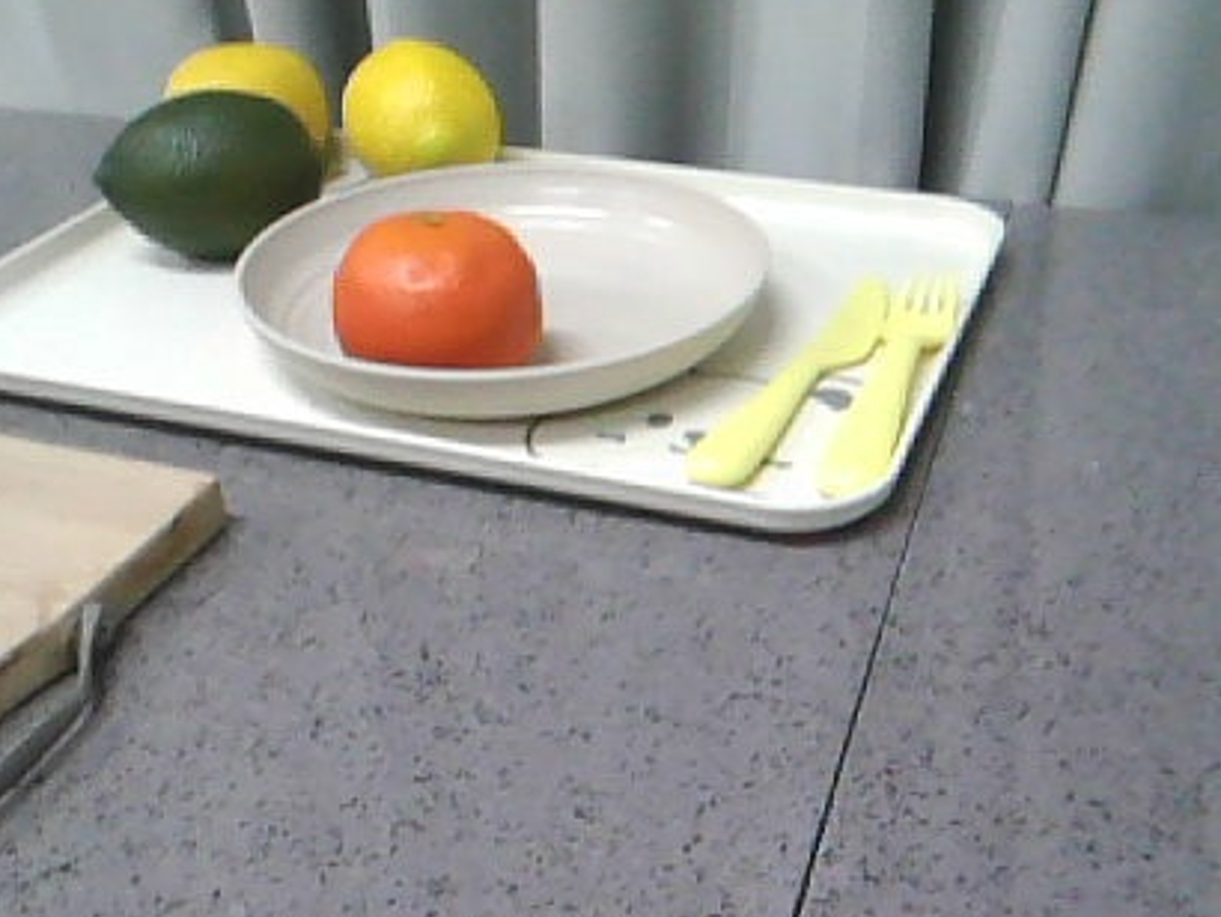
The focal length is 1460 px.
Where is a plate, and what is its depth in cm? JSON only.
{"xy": [653, 266], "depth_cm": 62.0}
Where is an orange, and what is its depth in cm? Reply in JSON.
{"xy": [433, 287], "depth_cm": 48.0}
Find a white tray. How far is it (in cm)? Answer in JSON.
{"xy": [90, 320], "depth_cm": 57.9}
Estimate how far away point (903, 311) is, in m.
0.565
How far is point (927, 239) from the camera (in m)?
0.635
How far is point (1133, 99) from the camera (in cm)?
64.7
